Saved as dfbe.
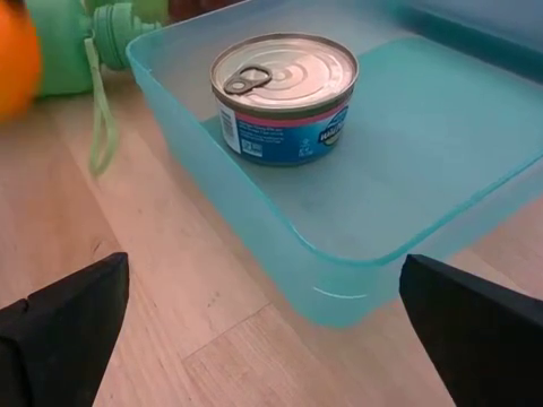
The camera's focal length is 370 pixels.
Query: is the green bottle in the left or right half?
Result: Left
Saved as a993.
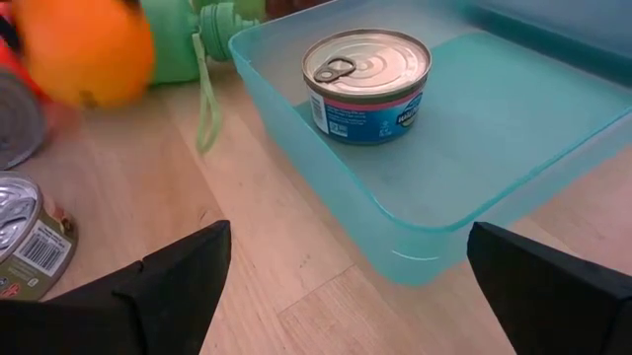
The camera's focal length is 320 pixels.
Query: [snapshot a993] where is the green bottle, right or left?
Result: Left
